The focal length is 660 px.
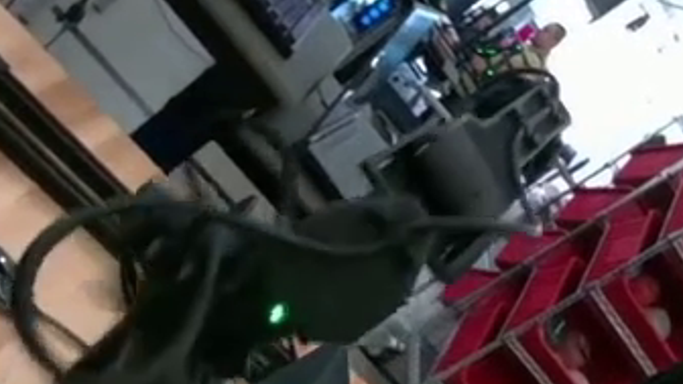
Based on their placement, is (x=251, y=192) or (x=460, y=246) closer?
(x=460, y=246)

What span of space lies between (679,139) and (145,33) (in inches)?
94.83

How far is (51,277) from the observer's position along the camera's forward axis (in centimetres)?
62.2

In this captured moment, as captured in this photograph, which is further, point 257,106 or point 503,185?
point 257,106

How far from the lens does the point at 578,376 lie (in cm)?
245.5

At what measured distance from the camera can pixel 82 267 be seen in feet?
2.165

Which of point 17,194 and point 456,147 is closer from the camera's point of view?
point 456,147

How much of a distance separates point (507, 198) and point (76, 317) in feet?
1.345

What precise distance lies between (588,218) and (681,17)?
2.520m

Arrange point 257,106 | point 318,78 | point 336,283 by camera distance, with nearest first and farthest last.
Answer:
point 336,283 → point 257,106 → point 318,78

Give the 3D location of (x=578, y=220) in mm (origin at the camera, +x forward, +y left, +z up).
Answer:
(2915, -1091, -125)

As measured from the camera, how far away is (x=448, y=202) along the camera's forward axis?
374 millimetres

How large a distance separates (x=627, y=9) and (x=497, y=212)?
4.795 metres

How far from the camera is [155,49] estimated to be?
2902mm

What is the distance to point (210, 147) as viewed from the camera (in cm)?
107.9

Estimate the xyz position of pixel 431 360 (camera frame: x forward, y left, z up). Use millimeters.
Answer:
(2737, -384, -717)

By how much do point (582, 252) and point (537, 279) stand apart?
22.9cm

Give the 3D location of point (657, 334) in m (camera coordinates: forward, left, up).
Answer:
(2.386, -1.240, -0.554)

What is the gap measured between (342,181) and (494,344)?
5.289ft

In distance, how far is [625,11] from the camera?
14.951 ft

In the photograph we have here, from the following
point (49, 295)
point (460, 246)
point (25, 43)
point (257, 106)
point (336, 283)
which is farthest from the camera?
point (257, 106)

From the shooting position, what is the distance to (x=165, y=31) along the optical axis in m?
3.041

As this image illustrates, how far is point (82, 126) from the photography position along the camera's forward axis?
2.580 ft
